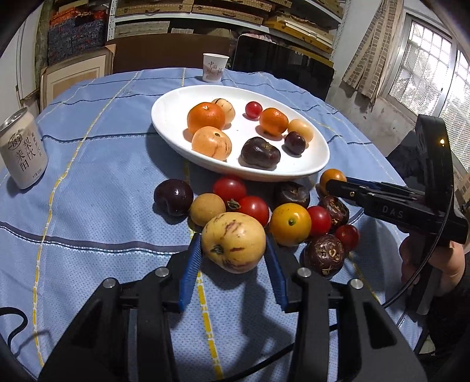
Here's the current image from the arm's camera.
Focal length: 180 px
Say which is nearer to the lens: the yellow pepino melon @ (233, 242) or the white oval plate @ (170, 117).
The yellow pepino melon
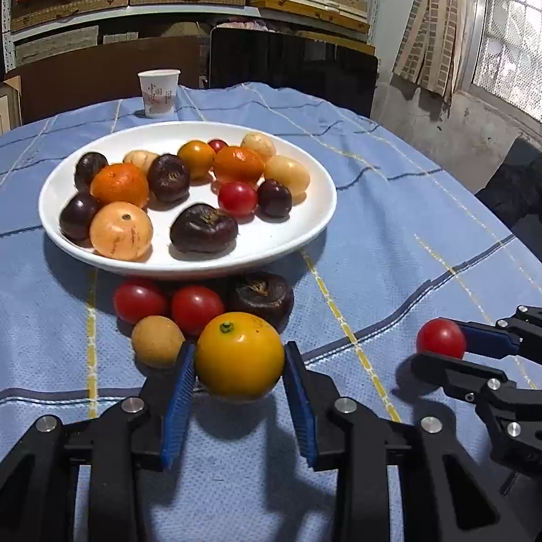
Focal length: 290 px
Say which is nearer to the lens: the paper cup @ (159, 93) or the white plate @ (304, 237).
The white plate
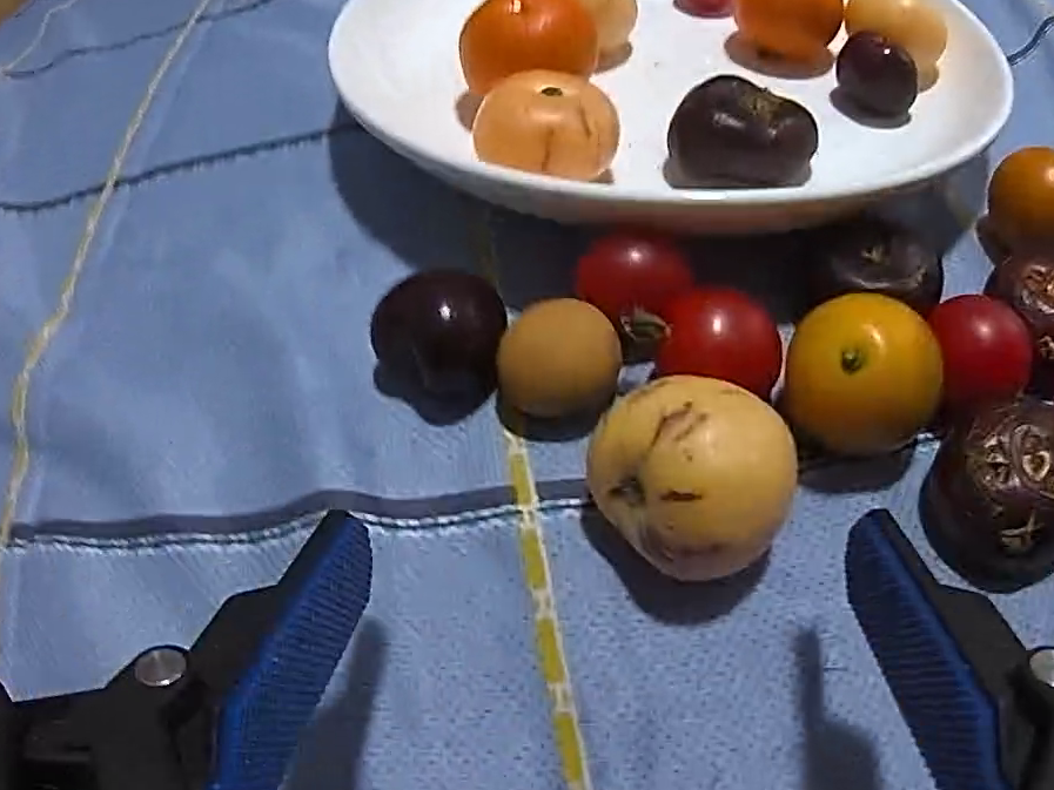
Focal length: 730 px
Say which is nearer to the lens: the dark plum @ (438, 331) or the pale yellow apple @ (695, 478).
The pale yellow apple
